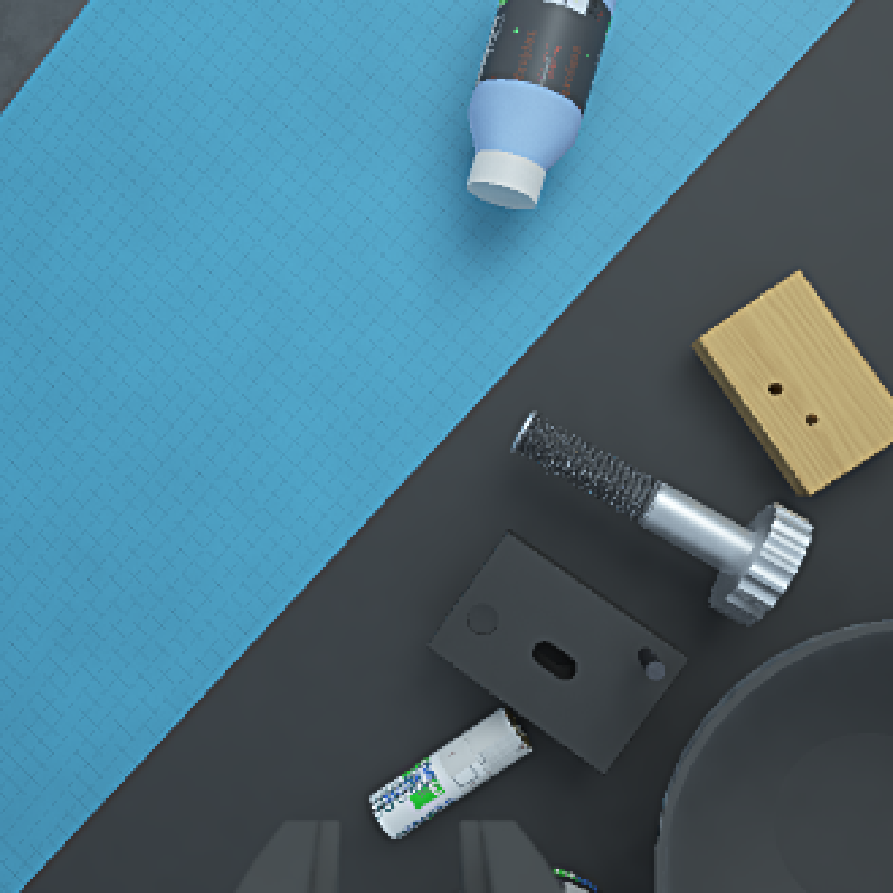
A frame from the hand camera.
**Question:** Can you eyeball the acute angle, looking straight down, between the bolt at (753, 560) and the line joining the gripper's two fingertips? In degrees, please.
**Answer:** roughly 30 degrees

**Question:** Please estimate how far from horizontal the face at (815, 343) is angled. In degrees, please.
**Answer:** roughly 0 degrees

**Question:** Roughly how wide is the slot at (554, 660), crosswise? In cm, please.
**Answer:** roughly 1.0 centimeters

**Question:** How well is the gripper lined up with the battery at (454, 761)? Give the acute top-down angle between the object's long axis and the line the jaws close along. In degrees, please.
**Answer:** roughly 35 degrees

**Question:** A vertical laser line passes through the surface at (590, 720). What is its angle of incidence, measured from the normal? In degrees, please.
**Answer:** roughly 0 degrees

